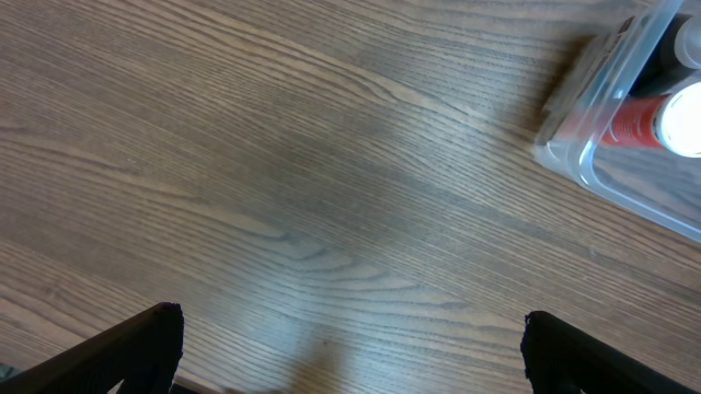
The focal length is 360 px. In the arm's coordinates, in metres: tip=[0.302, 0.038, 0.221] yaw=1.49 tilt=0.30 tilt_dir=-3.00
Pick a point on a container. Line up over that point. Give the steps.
Container: pixel (646, 176)
Going straight down, the gripper lands at: (368, 193)
Error right in the picture ≈ 0.236 m
Error up in the picture ≈ 0.019 m
Picture right, in the arm's axes = (cos(yaw), sin(yaw)) = (cos(1.49), sin(1.49)) = (0.081, 0.997)
Picture up, in the arm's axes = (-sin(yaw), cos(yaw)) = (-0.997, 0.081)
Move = error right · picture right + error up · picture up = 0.236 · (0.081, 0.997) + 0.019 · (-0.997, 0.081) = (0.000, 0.237) m
Goal = tip + move = (0.302, 0.038) + (0.000, 0.237) = (0.302, 0.275) m
Distance to move = √(0.000² + 0.237²) = 0.237 m
Lined up to begin with (within 0.02 m)? 0.237 ≥ 0.02, so no
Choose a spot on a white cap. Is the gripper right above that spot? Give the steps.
White cap: pixel (677, 132)
Going straight down, the gripper lands at: (368, 193)
Error right in the picture ≈ 0.146 m
Error up in the picture ≈ 0.053 m
Picture right, in the arm's axes = (cos(yaw), sin(yaw)) = (cos(1.49), sin(1.49)) = (0.081, 0.997)
Picture up, in the arm's axes = (-sin(yaw), cos(yaw)) = (-0.997, 0.081)
Move = error right · picture right + error up · picture up = 0.146 · (0.081, 0.997) + 0.053 · (-0.997, 0.081) = (-0.041, 0.150) m
Goal = tip + move = (0.302, 0.038) + (-0.041, 0.150) = (0.261, 0.188) m
Distance to move = √((-0.041)² + 0.150²) = 0.156 m
Lined up (within 0.02 m)? 0.156 ≥ 0.02, so no
